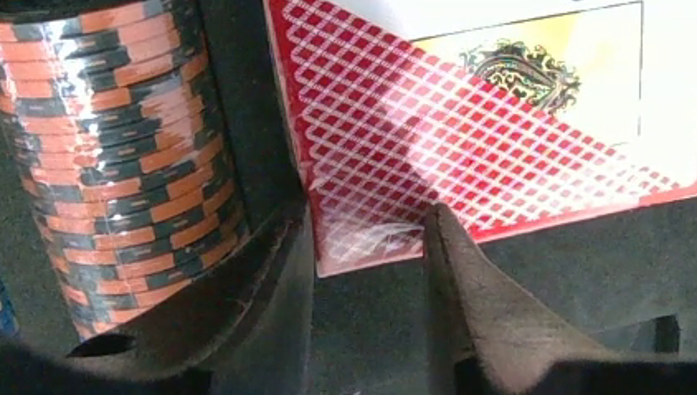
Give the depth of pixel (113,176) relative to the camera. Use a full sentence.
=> From the viewpoint of this photo, pixel (113,176) is 12.8 cm away.
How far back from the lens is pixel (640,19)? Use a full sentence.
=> The distance from the camera to pixel (640,19) is 13.4 cm.
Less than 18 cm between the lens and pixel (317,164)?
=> Yes
